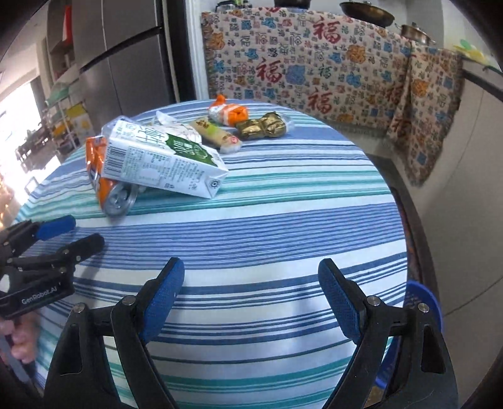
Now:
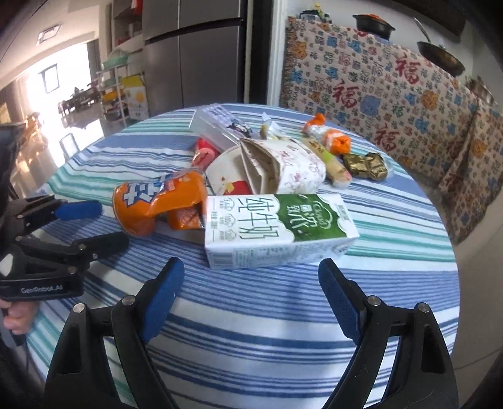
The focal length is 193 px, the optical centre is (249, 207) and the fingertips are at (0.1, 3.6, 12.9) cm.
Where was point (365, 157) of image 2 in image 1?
[260, 119]
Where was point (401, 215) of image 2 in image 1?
[305, 160]
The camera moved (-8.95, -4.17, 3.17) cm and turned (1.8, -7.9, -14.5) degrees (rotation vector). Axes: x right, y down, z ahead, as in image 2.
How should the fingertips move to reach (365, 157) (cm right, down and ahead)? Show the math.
Same point in image 1: (260, 119)
Lens distortion: too large to triangulate
Depth ≈ 25.4 cm
Right of the camera ≈ 18.0 cm
Down from the camera ≈ -7.8 cm
From the fingertips = (right, down, depth) − fingertips = (18.0, -7.8, 25.4) − (0.1, 3.6, 12.9) = (17.9, -11.4, 12.5) cm
Would closing now pinch that exact spot? no
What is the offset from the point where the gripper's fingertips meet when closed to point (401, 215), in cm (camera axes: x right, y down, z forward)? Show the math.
Same point in image 1: (305, 160)
Lens distortion: too large to triangulate
Depth ≈ 20.5 cm
Right of the camera ≈ 20.9 cm
Down from the camera ≈ 1.0 cm
From the fingertips = (right, down, depth) − fingertips = (20.9, 1.0, 20.5) − (0.1, 3.6, 12.9) = (20.8, -2.6, 7.6) cm
Would closing now pinch that exact spot? no
